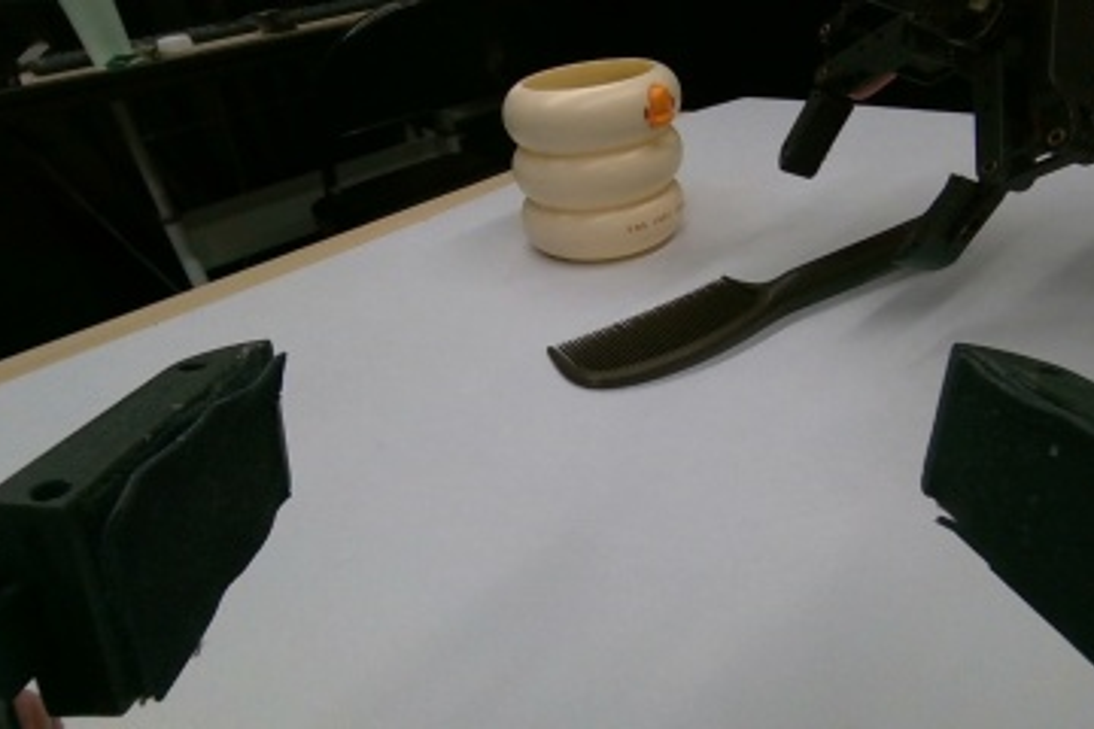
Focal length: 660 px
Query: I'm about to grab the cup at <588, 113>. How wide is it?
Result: Looks like 9.9 centimetres.
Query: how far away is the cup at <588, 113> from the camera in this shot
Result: The cup at <588, 113> sits about 34.7 centimetres away.
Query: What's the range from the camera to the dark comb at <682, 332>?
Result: The dark comb at <682, 332> sits about 31.0 centimetres away.
